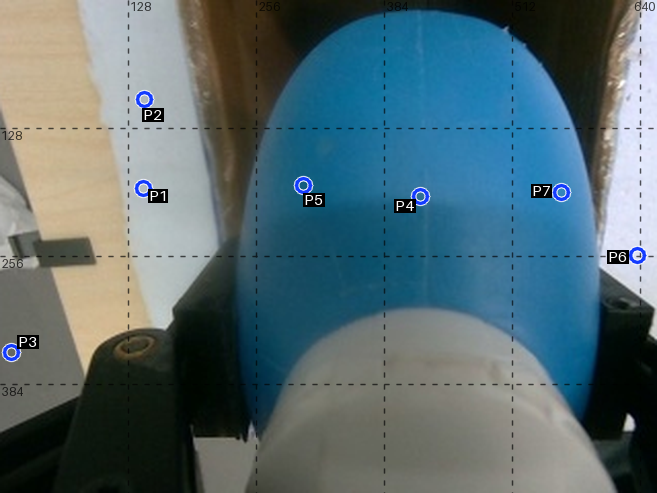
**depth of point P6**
271 mm

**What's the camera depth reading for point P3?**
1204 mm

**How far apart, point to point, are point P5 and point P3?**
1436 mm

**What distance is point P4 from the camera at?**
65 mm

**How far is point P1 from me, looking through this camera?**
299 mm

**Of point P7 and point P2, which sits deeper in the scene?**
point P2

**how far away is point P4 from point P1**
272 mm

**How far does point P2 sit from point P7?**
270 mm

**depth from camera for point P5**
70 mm

